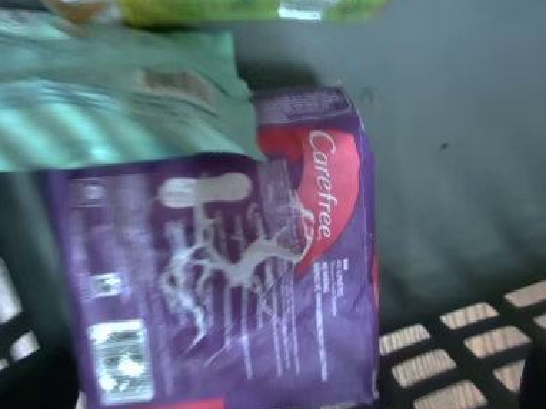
Q1. If one arm comes in from the left edge of the photo and another from the right, which arm is farther from the grey gridded basket near (x=542, y=75), right or left?
A1. left

Q2. Would you need to add to the grey gridded basket near (x=542, y=75)'s x-coordinate to reach the centre's x?
A2. no

